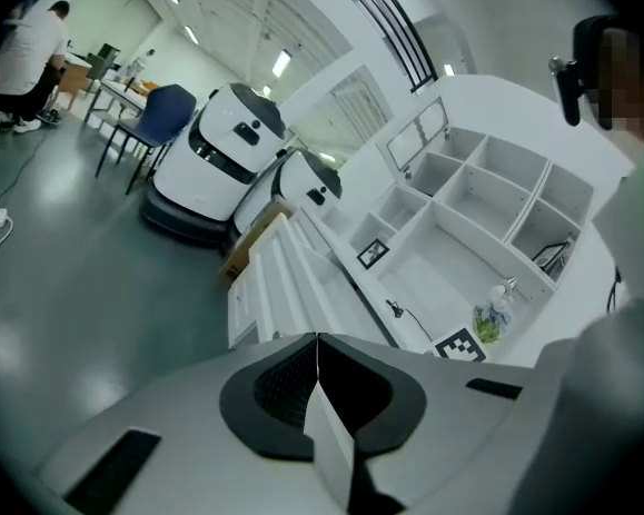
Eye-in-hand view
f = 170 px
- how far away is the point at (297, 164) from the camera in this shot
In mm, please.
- About 1094 millimetres.
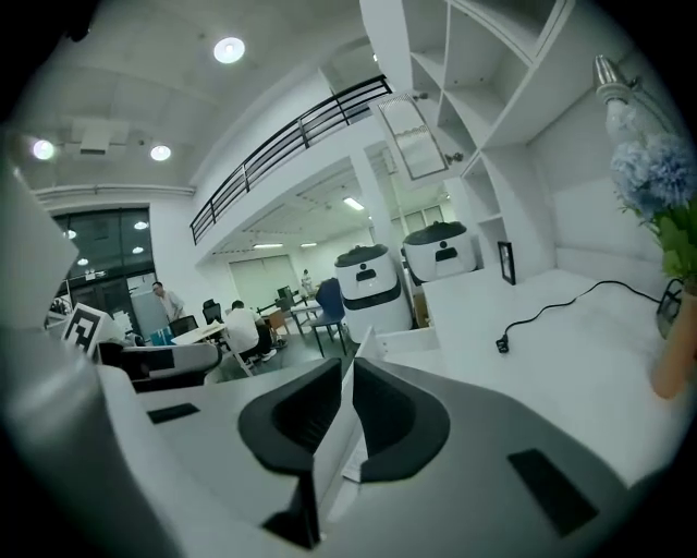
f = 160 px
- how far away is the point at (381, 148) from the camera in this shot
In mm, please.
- About 1839 millimetres.
